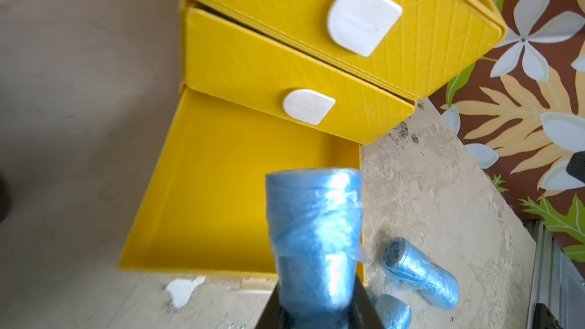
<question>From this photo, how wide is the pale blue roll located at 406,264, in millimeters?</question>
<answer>Around 38 mm, I'd say.</answer>
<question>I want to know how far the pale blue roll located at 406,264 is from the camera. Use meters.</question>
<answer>Around 0.280 m.</answer>
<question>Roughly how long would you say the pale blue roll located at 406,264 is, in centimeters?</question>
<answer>10.7 cm.</answer>
